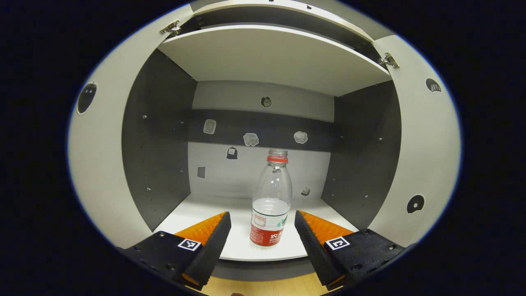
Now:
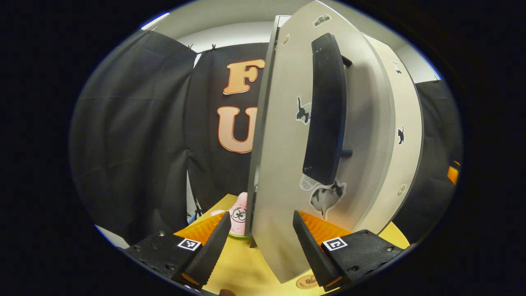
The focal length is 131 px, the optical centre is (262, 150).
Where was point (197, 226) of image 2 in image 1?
on the gripper
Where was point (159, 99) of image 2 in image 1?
out of view
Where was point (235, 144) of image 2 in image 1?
hidden
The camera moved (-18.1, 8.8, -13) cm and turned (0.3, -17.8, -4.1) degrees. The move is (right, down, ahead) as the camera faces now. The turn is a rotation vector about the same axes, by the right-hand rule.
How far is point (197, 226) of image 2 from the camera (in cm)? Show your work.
Same point in image 1: it moves with the camera, so can't triangulate
Depth by eye ~ 9.3 cm
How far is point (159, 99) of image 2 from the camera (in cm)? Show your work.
Same point in image 1: out of view, so can't triangulate
Depth by eye ~ 54.4 cm
